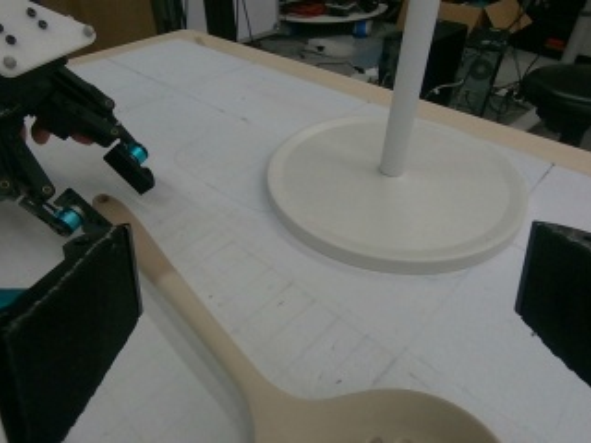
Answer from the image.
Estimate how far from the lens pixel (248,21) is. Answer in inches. Approximately 94.9 inches.
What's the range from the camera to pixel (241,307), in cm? Approximately 24.5 centimeters.
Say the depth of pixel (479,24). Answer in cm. Approximately 210.8 centimeters.
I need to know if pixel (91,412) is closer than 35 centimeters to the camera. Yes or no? Yes.
